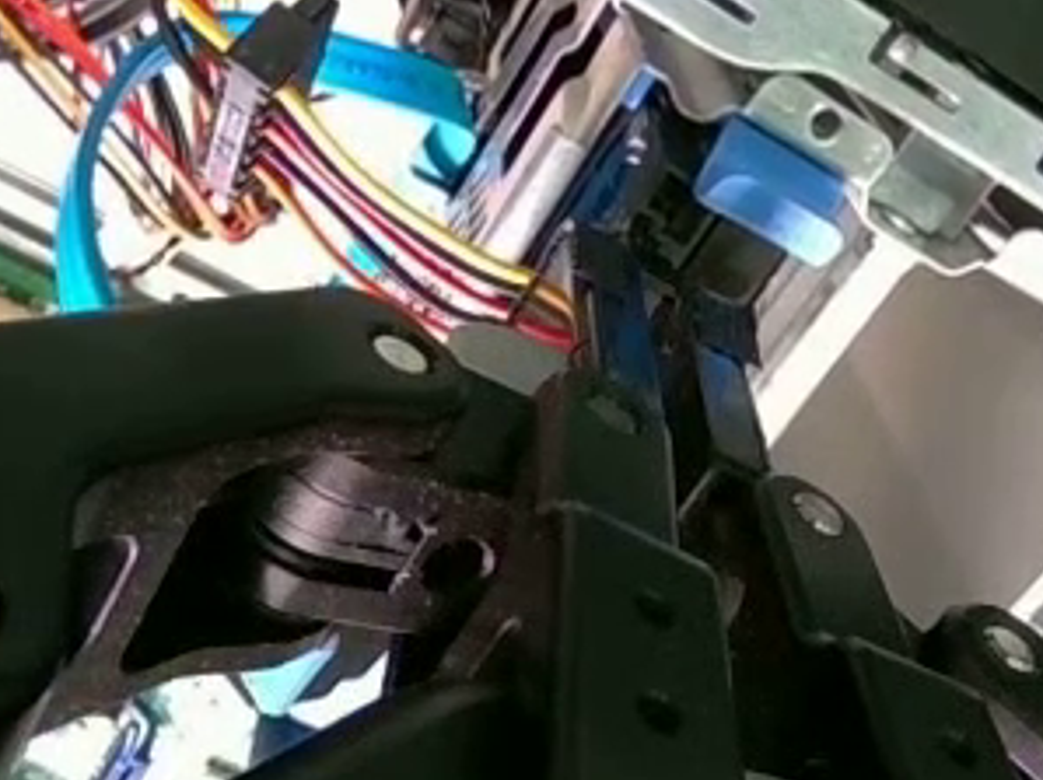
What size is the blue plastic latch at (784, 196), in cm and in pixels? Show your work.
True size ≈ 1.7 cm
Opposite edges: (711, 155), (845, 230)
Size in pixels = sqrt((845 - 711)^2 + (230 - 155)^2) = 154 px
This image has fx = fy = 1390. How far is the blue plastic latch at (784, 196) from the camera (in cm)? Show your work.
Depth = focal length * true size / size in pixels = 1390 * 1.7 / 154 = 15.3 cm
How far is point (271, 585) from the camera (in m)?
0.111
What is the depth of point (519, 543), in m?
0.104
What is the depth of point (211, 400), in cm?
9.4
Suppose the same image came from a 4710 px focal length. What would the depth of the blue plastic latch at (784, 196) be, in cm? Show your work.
Depth = focal length * true size / size in pixels = 4710 * 1.7 / 154 = 52.0 cm
